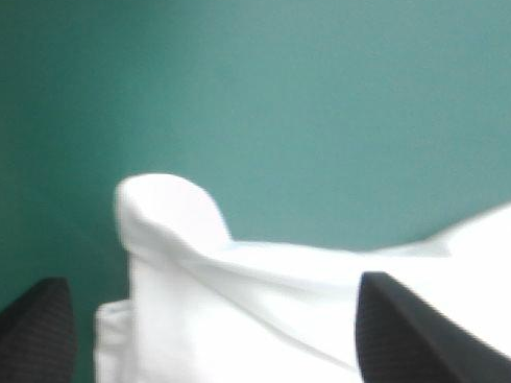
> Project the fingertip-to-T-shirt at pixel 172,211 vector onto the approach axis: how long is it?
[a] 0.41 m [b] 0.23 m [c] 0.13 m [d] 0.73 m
[c] 0.13 m
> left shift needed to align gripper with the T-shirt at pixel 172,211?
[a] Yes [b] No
[a] Yes
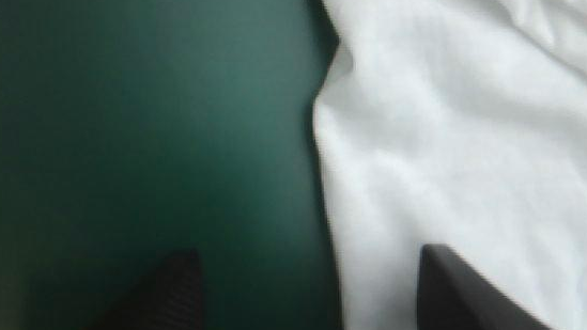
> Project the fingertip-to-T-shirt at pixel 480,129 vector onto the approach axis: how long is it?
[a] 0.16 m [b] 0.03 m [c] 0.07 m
[b] 0.03 m
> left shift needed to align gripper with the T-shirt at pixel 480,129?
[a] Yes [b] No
[b] No
